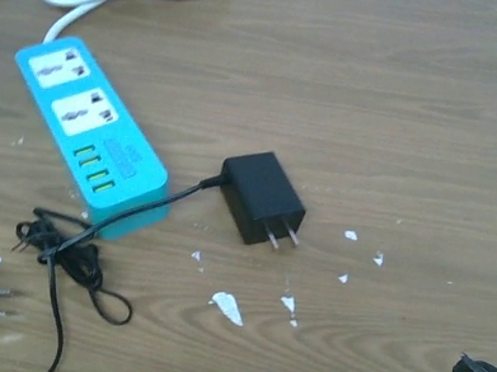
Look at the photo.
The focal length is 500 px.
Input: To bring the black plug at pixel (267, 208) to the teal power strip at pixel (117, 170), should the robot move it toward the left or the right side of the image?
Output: left
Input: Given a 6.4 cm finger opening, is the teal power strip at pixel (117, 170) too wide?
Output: nope
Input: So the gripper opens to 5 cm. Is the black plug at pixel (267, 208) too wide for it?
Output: nope
